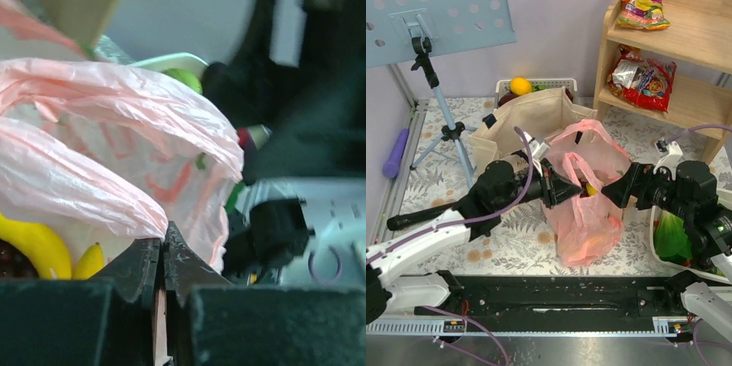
**Relative to the camera, is the spot at pixel (182, 16) farther off than the bananas @ (12, 229)?
(A) No
(B) Yes**
B

**Can you tell how far the spot at pixel (62, 155) is from the camera?
(A) 2.3 inches
(B) 4.9 inches
(C) 1.1 inches
(D) 10.4 inches**
B

**Please give distance of the bananas @ (12, 229) from the spot at pixel (62, 155).
(A) 8.8 inches
(B) 13.5 inches
(C) 20.6 inches**
A

**Can you estimate how far the spot at pixel (225, 272) is from the spot at pixel (138, 48)?
(A) 102.4 inches
(B) 19.8 inches
(C) 59.2 inches
(D) 34.3 inches**
B

